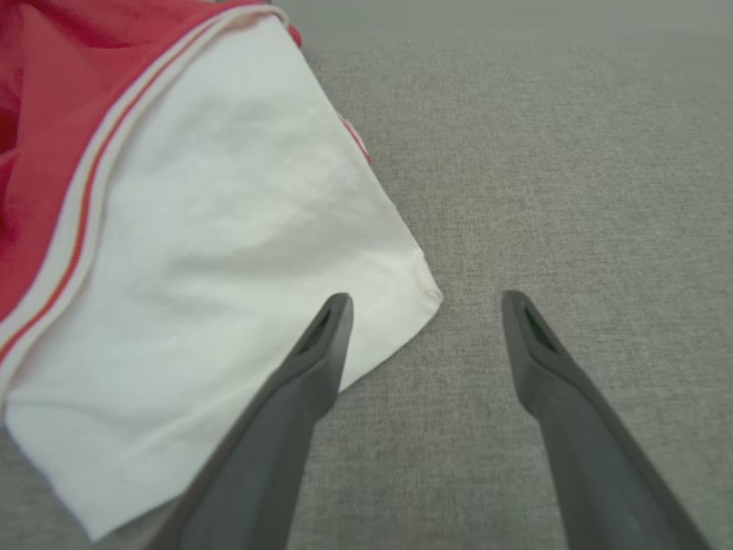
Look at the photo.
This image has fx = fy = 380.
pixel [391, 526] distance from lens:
10cm.
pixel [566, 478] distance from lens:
6cm.
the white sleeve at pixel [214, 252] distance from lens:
12cm.
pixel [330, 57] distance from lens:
23cm.
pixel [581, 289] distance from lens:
13cm.
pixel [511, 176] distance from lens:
16cm.
